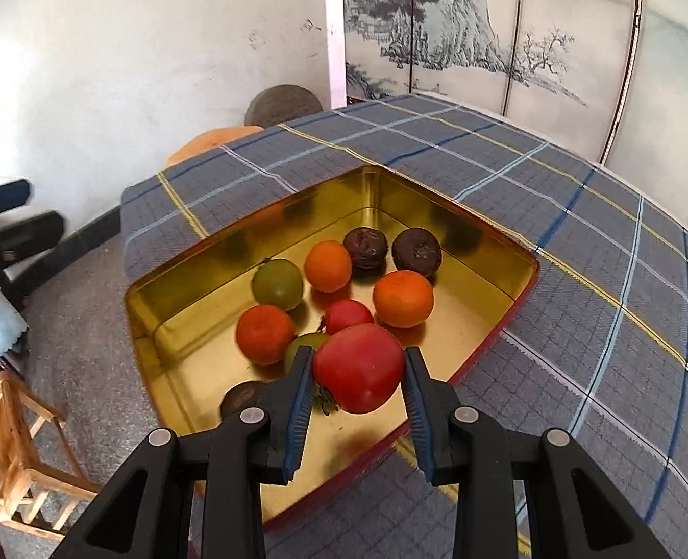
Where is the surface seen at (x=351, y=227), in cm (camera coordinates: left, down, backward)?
(-0.7, -4.8, -28.5)

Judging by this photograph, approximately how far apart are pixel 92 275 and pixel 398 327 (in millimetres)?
1589

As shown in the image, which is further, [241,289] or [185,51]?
[185,51]

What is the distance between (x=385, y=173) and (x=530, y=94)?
971 mm

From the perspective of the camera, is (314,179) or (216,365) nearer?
(216,365)

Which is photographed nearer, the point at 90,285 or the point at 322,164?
the point at 322,164

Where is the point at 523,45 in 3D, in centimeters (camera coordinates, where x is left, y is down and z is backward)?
(-61.0, -81.1, -72.1)

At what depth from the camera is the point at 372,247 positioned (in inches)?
9.29

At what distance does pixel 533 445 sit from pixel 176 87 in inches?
66.34

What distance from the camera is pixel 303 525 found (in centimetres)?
12.7

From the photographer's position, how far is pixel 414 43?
3.567ft

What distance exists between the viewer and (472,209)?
30.2cm

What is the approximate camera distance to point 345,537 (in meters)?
0.12

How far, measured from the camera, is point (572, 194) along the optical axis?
330mm

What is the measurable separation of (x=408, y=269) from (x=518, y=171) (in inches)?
10.82

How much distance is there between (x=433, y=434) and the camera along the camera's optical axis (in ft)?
0.23

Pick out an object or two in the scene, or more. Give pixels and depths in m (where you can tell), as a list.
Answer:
- red tomato [359,374]: 0.095 m
- small wooden chair [13,444]
- gold tin [197,256]: 0.209 m

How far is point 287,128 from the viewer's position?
0.47 meters
